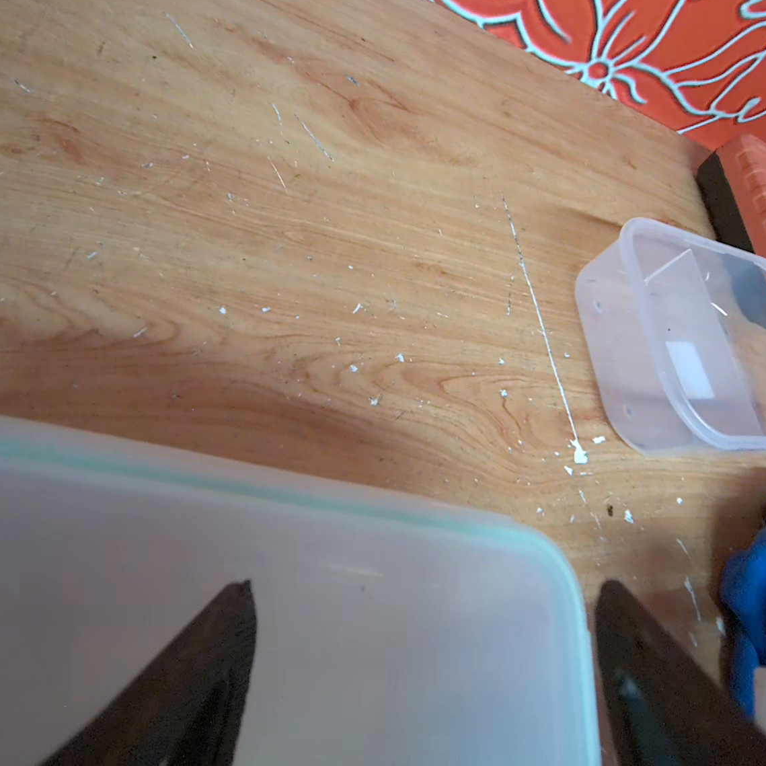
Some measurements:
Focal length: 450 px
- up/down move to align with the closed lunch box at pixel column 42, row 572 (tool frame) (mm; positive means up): -34
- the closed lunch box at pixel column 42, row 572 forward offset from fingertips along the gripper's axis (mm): 34
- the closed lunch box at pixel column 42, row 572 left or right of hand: left
